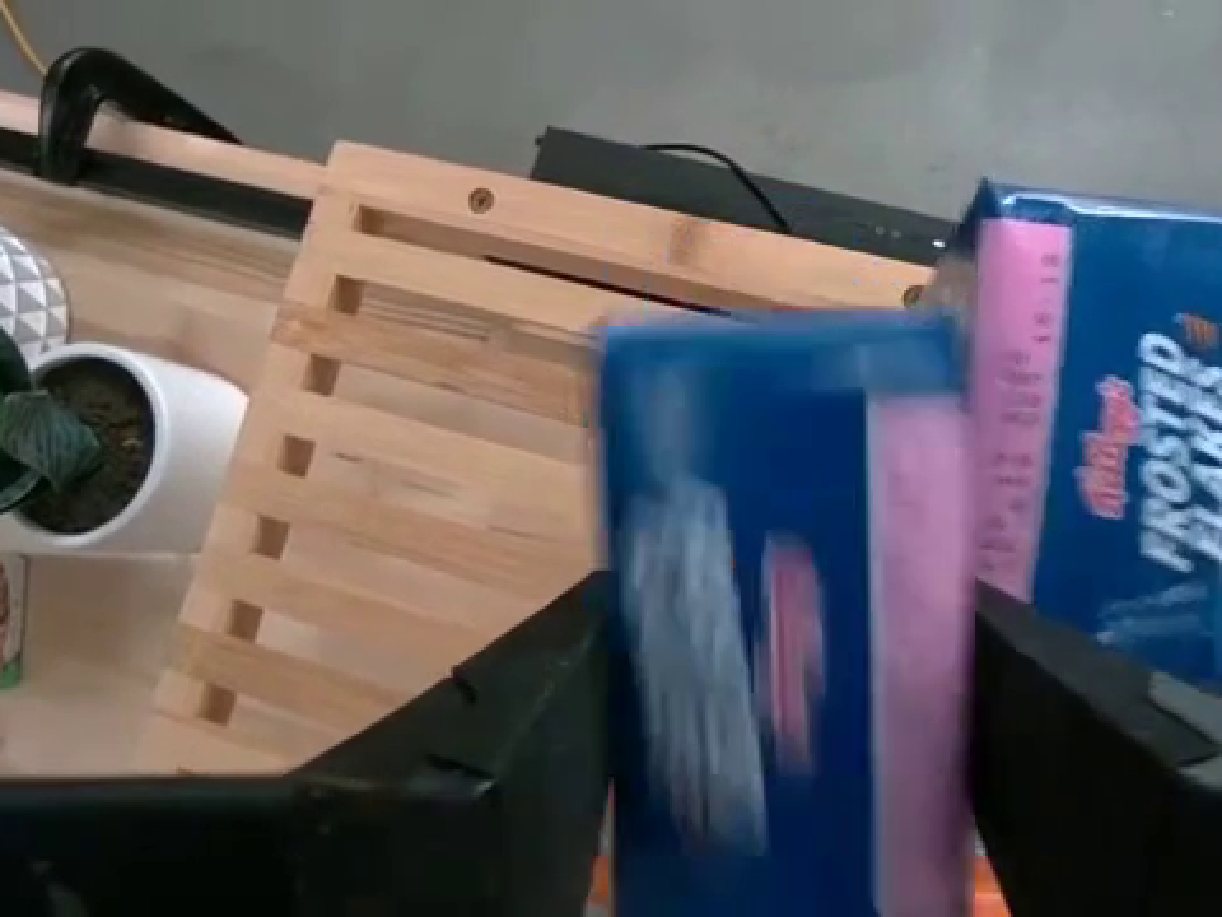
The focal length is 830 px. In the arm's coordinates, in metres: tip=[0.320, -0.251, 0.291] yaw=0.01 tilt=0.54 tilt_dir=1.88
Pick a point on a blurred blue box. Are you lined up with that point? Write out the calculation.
Blurred blue box: pixel (782, 612)
Going straight down, the gripper lands at: (784, 599)
Offset right in the picture: about 0.002 m
Offset up in the picture: about -0.001 m
Picture right, in the arm's axes = (cos(yaw), sin(yaw)) = (cos(0.01), sin(0.01)) = (1.000, 0.010)
Picture up, in the arm's axes = (-sin(yaw), cos(yaw)) = (-0.010, 1.000)
Move = offset right * picture right + offset up * picture up = 0.002 * (1.000, 0.010) + (-0.001) * (-0.010, 1.000) = (0.002, -0.001) m
Target = tip + move = (0.320, -0.251) + (0.002, -0.001) = (0.322, -0.252) m
Length of the move = sqrt(0.002^2 + (-0.001)^2) = 0.002 m
Lined up (within 0.02 m)? 0.002 < 0.02, so yes
